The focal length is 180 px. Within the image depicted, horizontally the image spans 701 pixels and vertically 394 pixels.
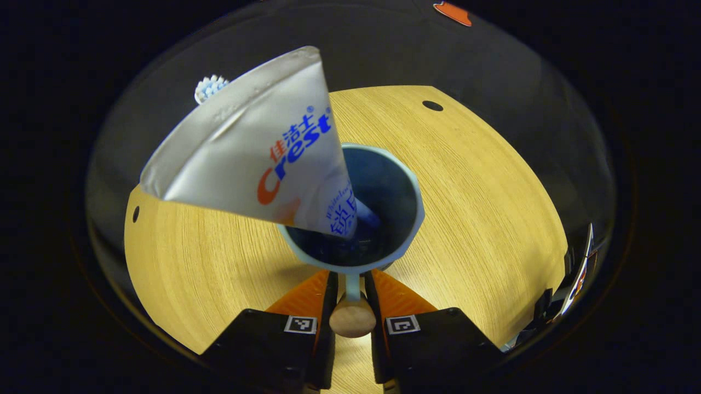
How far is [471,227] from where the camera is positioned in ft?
0.743

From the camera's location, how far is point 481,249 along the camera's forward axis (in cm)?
20.8

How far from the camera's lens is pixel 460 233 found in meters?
0.223
